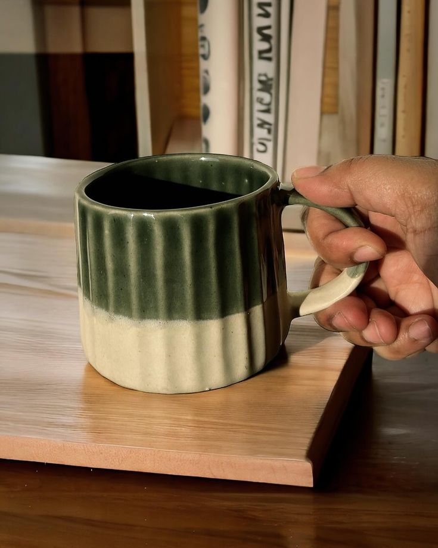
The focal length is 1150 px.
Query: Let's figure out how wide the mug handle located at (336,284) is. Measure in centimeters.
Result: 3.6 cm
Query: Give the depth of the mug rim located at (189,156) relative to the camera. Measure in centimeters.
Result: 51.2 cm
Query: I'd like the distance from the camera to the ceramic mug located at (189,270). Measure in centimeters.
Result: 45.6 cm
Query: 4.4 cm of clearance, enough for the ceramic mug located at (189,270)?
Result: No
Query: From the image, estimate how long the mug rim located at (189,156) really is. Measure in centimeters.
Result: 8.4 cm
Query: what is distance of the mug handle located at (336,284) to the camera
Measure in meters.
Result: 0.488 m
